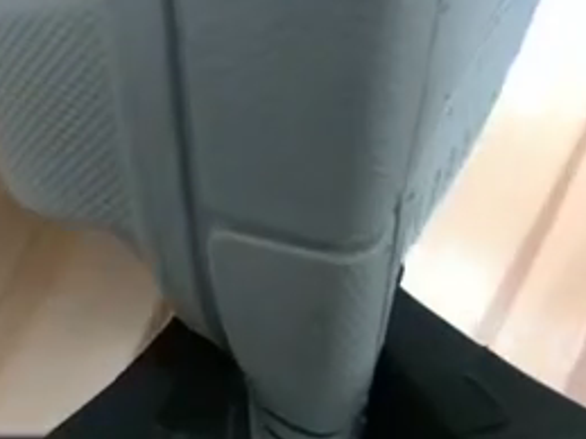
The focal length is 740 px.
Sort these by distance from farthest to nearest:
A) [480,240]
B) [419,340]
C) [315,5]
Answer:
1. [480,240]
2. [419,340]
3. [315,5]

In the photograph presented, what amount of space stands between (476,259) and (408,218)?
0.328 ft

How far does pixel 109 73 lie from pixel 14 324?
0.067 metres

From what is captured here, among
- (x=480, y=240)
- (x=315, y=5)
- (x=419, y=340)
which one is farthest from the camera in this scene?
(x=480, y=240)

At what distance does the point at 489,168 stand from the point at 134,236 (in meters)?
0.106

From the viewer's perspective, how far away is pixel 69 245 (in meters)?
0.115

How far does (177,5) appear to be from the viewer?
5.5cm

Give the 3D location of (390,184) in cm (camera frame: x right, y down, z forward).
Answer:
(0.8, -0.3, 6.3)

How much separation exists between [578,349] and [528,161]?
0.182ft

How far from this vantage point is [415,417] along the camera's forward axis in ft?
0.236

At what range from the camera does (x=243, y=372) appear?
0.247ft

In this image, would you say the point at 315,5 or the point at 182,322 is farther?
the point at 182,322

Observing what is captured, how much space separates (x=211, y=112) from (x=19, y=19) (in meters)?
0.019

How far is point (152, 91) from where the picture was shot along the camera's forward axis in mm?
61

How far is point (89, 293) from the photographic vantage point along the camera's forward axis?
11.9 centimetres

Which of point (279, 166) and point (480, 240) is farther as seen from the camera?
point (480, 240)

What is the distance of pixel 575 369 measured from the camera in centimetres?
19.4

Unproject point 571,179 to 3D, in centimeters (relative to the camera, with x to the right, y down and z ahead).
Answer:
(6.4, -0.9, 17.5)

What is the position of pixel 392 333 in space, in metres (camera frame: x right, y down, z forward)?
(0.011, 0.012, 0.082)

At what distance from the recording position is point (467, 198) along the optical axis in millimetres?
159

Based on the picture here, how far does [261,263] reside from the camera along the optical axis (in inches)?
2.72

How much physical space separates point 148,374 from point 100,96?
2.7 cm

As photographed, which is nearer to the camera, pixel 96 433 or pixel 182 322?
pixel 96 433
